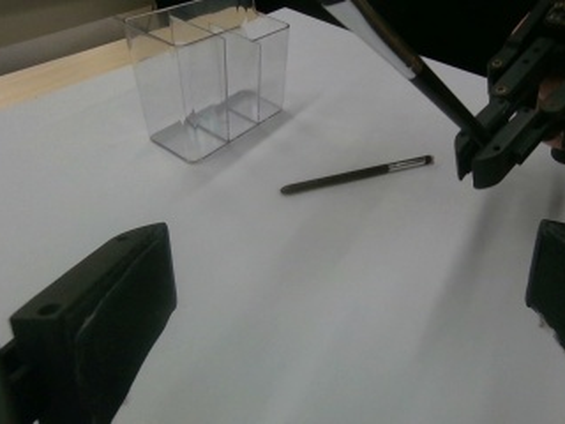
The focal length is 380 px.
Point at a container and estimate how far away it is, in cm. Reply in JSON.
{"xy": [203, 80], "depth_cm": 28.4}
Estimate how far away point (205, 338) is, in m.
0.219
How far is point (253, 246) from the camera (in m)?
0.269
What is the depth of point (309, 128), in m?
0.381
